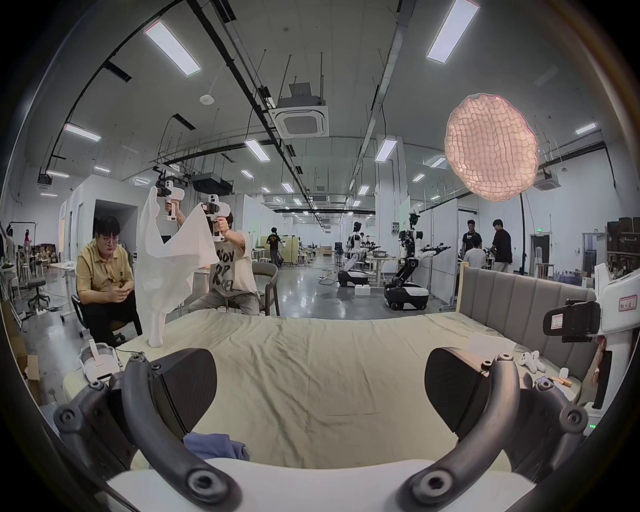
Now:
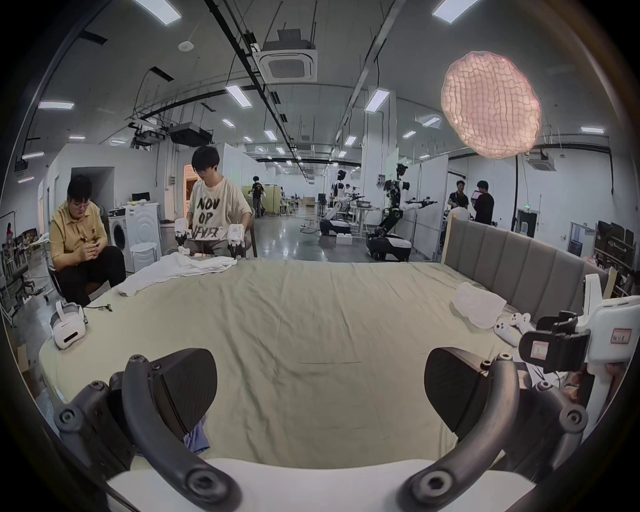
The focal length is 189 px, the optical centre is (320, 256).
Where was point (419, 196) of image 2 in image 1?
[433, 241]
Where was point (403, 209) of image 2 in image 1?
[418, 258]
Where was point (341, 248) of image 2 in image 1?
[360, 300]
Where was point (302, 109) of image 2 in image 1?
[316, 161]
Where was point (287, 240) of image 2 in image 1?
[305, 289]
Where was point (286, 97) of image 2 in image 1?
[301, 150]
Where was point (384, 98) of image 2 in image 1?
[392, 147]
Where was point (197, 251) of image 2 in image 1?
[221, 305]
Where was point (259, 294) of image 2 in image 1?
[287, 354]
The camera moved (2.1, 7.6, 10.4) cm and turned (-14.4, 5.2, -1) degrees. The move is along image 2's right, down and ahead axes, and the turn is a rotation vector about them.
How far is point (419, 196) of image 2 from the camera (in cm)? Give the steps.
In image 1: (433, 241)
Lens distortion: too large to triangulate
Estimated depth ≈ 322.9 cm
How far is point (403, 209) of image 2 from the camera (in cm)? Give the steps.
In image 1: (418, 258)
Lens distortion: too large to triangulate
Estimated depth ≈ 259.5 cm
